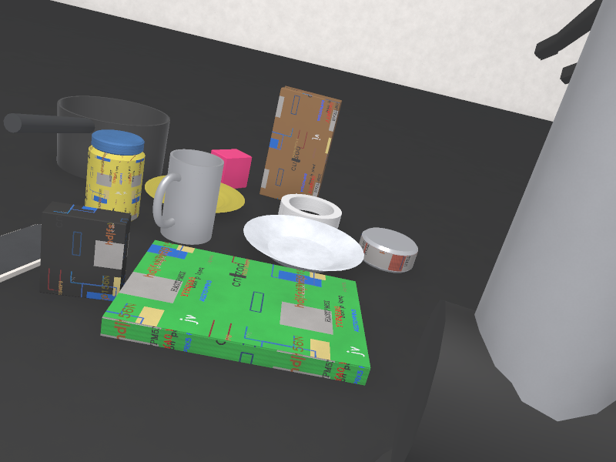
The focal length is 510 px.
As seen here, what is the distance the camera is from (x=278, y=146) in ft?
2.84

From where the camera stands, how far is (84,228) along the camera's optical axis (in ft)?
1.57

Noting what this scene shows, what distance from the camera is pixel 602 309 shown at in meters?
0.22

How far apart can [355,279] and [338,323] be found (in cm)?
15.6

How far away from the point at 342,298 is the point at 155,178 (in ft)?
1.31

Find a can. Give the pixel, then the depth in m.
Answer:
(388, 249), 0.715 m

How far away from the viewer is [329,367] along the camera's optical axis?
47.7 cm

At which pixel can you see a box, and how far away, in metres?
(83, 251), 0.489 metres

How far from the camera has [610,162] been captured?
210mm

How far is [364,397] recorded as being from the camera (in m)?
0.47

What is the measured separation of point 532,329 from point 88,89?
135.0 cm

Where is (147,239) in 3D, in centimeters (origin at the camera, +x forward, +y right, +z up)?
(65.2, -20.4, -1.1)

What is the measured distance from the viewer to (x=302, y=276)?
24.18 inches

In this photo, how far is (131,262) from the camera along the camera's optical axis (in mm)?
593

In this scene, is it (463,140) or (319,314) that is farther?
(463,140)

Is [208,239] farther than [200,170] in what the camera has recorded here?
Yes

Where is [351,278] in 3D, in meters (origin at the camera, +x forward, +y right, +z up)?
(0.684, 0.058, -0.063)

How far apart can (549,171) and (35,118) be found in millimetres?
589

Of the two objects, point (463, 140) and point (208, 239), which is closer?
point (208, 239)

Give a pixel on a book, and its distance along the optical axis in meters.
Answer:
[242, 313], 0.512 meters
